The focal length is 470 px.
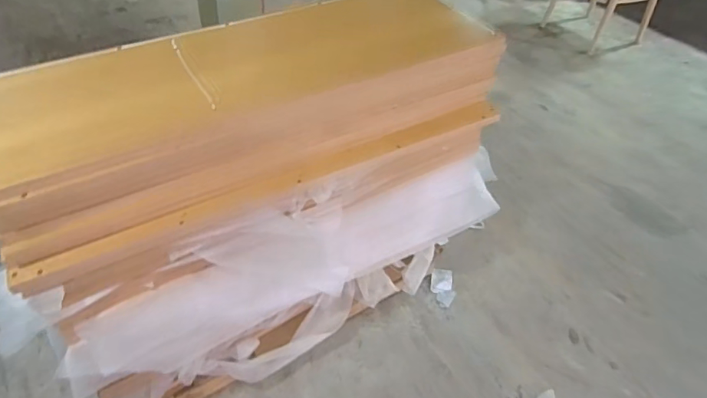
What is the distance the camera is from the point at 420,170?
1320 mm

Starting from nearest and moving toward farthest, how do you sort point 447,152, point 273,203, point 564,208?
point 273,203, point 447,152, point 564,208

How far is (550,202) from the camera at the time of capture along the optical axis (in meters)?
2.069

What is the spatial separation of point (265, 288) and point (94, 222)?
0.478 m

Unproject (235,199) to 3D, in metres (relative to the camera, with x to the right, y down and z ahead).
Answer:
(-0.263, -0.002, 1.034)

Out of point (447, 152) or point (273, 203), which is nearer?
point (273, 203)

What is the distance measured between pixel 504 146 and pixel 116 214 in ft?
6.049

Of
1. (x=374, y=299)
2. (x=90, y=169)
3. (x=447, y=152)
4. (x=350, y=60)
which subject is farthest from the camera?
(x=374, y=299)

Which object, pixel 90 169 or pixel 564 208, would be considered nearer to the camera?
pixel 90 169

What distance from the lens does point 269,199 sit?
1083mm

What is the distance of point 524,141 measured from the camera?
2.291 metres

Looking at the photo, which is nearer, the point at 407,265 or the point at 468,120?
the point at 468,120

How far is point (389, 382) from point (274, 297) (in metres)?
0.472

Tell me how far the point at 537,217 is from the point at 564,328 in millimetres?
508

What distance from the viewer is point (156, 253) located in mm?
992

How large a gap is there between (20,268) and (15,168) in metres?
0.196

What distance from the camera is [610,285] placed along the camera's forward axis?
71.03 inches

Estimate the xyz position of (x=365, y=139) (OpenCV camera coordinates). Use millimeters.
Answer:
(26, -147, 1156)

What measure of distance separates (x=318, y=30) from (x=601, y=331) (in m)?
1.359

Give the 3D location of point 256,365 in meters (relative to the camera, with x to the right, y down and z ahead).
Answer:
(-0.287, 0.482, 1.381)

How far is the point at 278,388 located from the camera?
145.3cm

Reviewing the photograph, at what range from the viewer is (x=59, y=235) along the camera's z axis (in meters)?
0.872

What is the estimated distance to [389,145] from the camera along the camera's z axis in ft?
3.942
